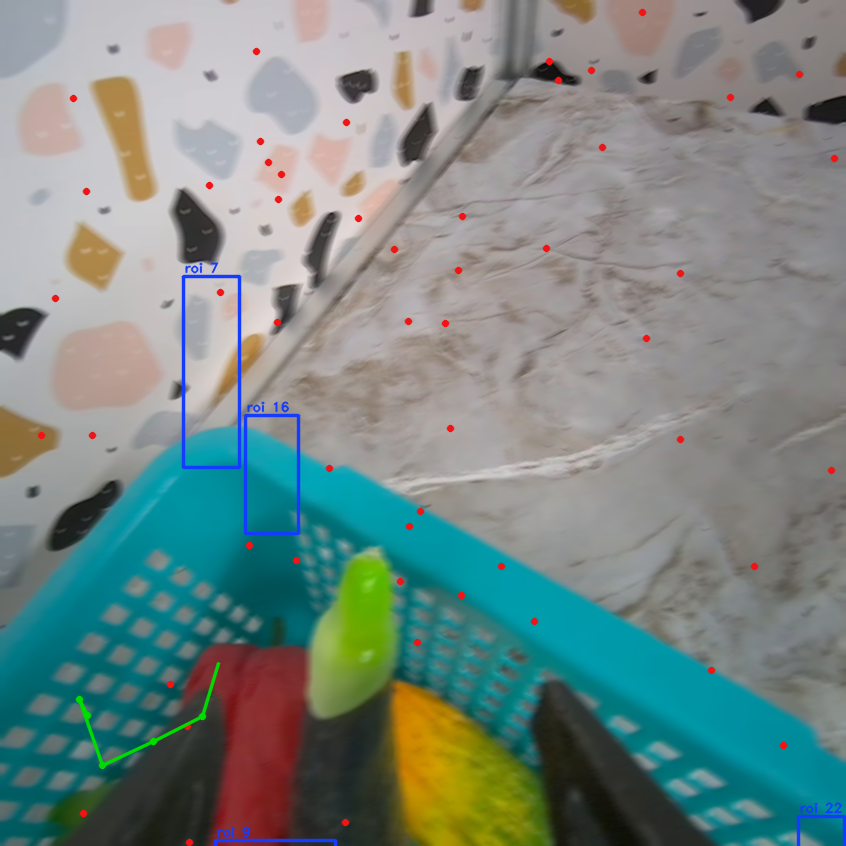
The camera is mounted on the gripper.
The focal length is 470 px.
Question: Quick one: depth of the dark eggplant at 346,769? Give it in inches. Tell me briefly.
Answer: 5 inches, roughly.

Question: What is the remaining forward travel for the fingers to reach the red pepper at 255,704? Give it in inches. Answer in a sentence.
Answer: The red pepper at 255,704 is 2 inches ahead.

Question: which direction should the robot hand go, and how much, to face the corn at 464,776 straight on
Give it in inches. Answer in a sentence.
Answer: I'd say 1 inch to the right and 3 inches down.

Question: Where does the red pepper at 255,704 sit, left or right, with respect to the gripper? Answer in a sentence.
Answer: Pretty sure it's left.

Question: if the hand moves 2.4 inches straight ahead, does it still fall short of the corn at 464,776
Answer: No

